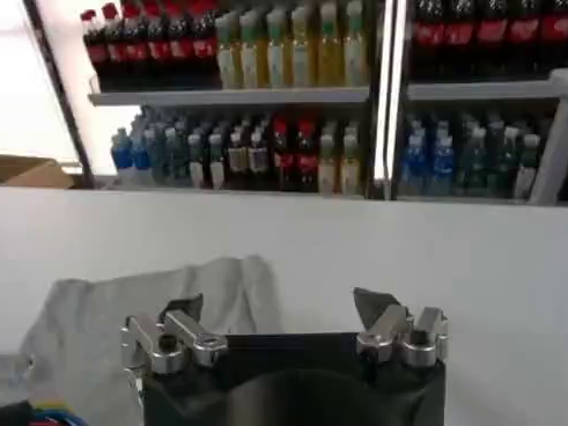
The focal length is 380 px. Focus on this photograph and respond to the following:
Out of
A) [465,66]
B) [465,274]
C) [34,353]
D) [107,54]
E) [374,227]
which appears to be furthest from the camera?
[107,54]

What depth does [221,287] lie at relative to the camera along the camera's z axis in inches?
11.92

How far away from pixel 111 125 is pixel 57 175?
1.319ft

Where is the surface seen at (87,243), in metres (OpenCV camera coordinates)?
(-0.192, 0.030, 0.366)

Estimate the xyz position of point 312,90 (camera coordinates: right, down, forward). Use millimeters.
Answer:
(79, -337, 1069)

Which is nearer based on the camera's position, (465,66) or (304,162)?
(465,66)

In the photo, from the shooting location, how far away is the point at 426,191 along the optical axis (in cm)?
115.0

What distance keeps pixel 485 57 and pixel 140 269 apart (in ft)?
3.397

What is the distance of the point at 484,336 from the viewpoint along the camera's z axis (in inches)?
9.86

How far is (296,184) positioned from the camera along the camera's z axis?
1.240 meters

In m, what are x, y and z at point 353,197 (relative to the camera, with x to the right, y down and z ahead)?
(0.214, -0.048, 1.202)

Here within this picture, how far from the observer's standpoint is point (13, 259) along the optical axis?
351 millimetres

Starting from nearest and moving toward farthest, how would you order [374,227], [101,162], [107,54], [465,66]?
[374,227], [465,66], [107,54], [101,162]

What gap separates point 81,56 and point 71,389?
6.708 ft

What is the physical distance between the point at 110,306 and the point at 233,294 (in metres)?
0.096

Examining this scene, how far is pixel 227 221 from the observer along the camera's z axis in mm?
386

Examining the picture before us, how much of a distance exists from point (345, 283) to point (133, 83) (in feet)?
3.746

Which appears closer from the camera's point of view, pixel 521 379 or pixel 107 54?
pixel 521 379

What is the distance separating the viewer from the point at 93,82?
124.6cm

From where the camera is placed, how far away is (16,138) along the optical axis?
2211 mm

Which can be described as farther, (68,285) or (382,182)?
(382,182)

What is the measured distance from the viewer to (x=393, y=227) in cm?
35.9

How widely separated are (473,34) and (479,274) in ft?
2.941
